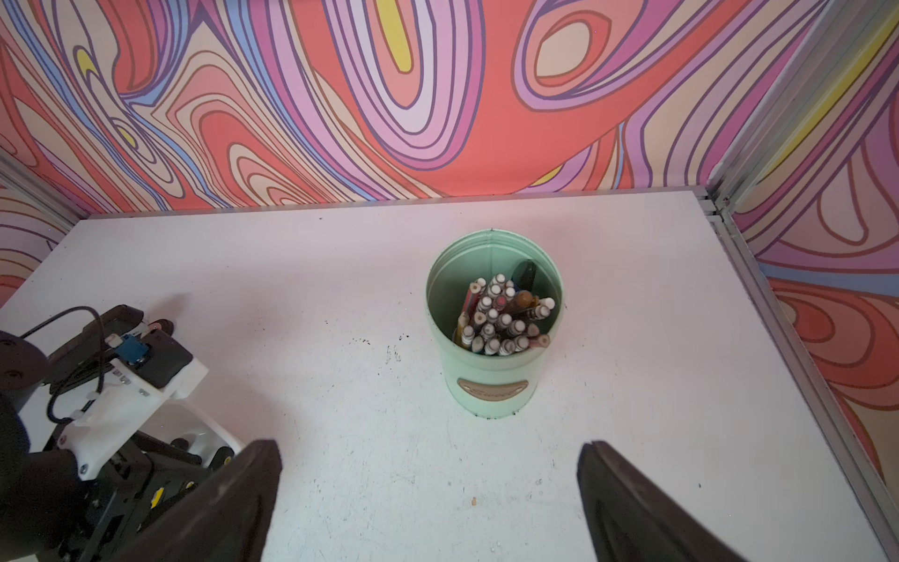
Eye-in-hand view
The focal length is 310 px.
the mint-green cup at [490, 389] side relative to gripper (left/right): right
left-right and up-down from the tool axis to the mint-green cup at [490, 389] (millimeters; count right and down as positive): (45, 102)
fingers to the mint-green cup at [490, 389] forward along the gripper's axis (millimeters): 131
